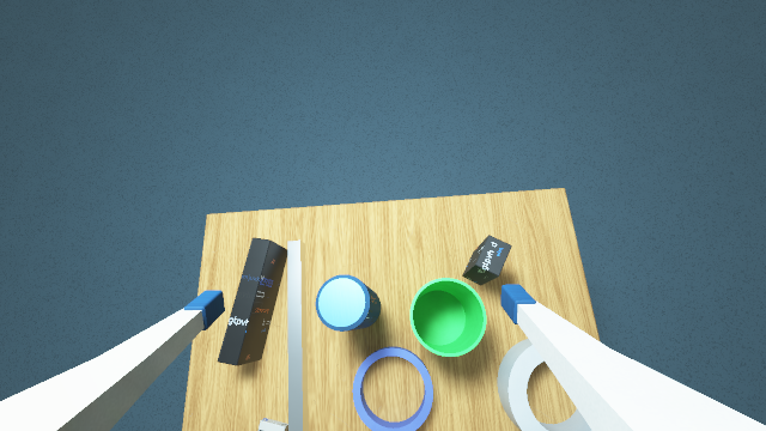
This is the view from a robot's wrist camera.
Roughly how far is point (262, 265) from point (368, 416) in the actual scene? 214 millimeters.
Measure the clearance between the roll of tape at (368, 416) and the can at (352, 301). 31 millimeters.
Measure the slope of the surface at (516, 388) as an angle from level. 0°.
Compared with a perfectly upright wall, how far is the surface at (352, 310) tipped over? 90°.
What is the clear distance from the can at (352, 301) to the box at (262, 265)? 90 millimeters.
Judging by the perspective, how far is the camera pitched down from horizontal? 72°.
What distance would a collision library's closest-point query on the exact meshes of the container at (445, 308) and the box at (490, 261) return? 25 millimeters.
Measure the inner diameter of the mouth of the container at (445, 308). 68 millimeters.
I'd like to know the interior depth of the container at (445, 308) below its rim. 109 millimeters.
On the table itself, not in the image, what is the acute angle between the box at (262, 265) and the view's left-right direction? 81°.
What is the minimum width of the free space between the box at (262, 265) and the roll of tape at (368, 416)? 127 millimeters.
